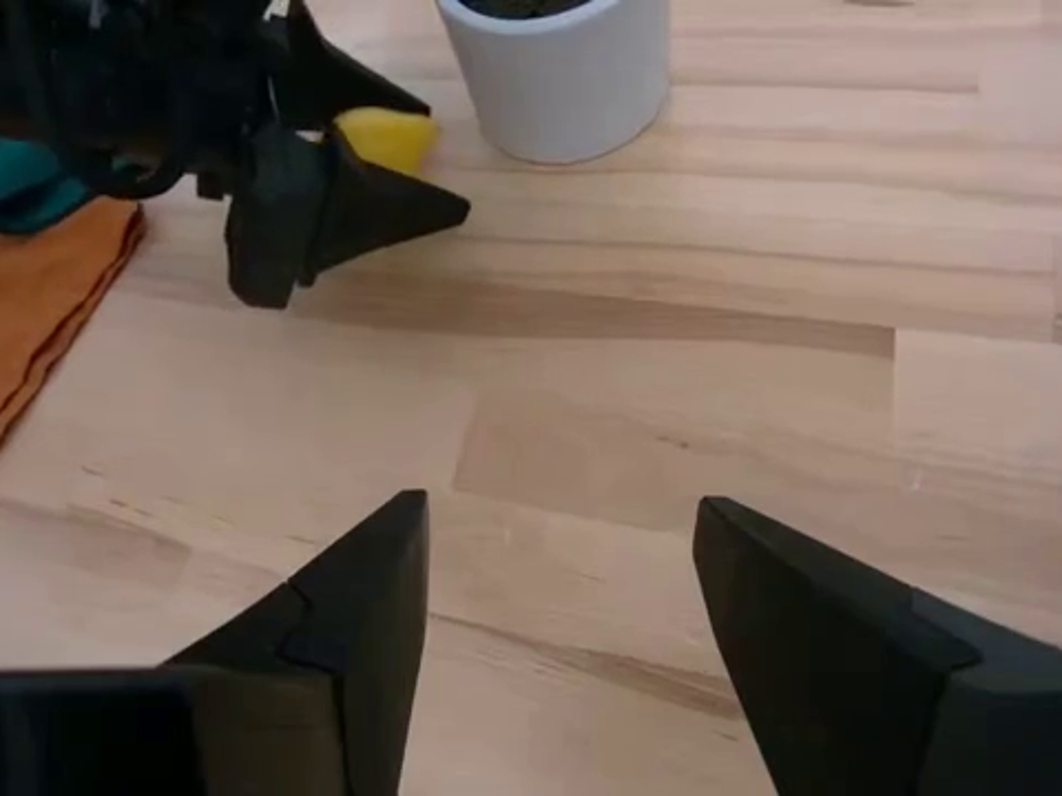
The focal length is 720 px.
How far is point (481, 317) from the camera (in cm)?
31.1
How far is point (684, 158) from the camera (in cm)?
31.7
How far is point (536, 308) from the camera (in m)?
0.306
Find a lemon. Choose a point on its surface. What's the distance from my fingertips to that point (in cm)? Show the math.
Where the fingertips would meet: pixel (554, 528), depth ~ 10.9 cm
Lemon: pixel (386, 138), depth ~ 33.5 cm
Forward = object depth - fingertip depth = 33.5 - 10.9 = 22.6 cm
Right of the fingertips ~ -5.7 cm
Down from the fingertips ~ -14.4 cm
Total distance = sqrt(forward**2 + right**2 + down**2) = sqrt(22.6**2 + (-5.7)**2 + (-14.4)**2) = 27.4 cm
